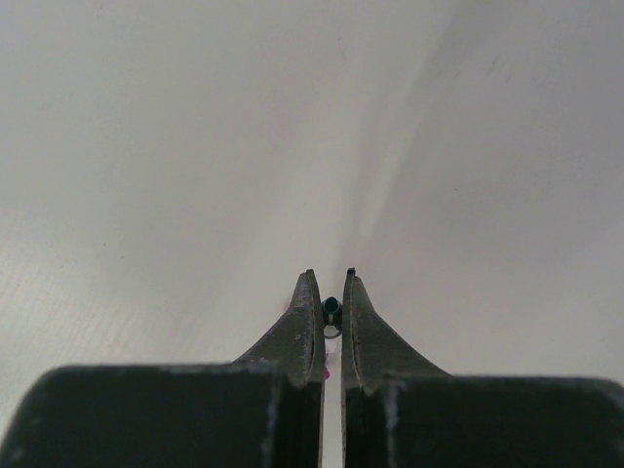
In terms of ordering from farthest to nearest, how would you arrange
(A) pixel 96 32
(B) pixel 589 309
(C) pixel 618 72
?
(B) pixel 589 309 > (C) pixel 618 72 > (A) pixel 96 32

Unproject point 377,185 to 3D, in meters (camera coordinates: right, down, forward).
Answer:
(0.035, -0.025, 0.220)

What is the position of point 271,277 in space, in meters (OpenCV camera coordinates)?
(-0.021, 0.023, 0.224)

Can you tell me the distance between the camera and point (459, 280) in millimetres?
234

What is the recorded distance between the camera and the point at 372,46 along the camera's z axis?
20.7 cm

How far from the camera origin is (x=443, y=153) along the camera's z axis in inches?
8.65

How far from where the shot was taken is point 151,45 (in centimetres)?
19.8

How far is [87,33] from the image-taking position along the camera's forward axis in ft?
0.640

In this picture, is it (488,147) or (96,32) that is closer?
(96,32)

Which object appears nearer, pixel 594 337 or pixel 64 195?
pixel 64 195

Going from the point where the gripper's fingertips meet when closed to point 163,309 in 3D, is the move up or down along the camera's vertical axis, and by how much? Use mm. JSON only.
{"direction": "down", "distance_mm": 22}

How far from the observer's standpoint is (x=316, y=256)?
0.224 meters

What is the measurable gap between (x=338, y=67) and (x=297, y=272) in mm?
106

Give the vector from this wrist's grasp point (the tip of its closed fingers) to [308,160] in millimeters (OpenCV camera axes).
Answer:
(-10, -54, 65)

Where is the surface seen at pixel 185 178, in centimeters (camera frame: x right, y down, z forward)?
(-6.2, -2.7, 21.1)

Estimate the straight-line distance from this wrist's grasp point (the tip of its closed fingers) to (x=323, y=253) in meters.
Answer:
0.075

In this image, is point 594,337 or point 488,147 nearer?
point 488,147

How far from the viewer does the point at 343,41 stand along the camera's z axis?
20.5 centimetres

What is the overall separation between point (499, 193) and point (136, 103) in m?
0.192

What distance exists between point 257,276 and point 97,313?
8.2 cm

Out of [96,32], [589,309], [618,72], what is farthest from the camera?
[589,309]

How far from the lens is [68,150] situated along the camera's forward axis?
8.01 inches

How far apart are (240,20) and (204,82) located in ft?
0.109

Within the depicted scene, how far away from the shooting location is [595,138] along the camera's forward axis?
0.226m

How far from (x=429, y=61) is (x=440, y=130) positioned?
0.114 feet

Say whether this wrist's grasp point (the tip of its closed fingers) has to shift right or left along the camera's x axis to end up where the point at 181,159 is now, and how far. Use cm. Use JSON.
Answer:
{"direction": "left", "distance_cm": 7.1}

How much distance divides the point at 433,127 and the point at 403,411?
0.205 m
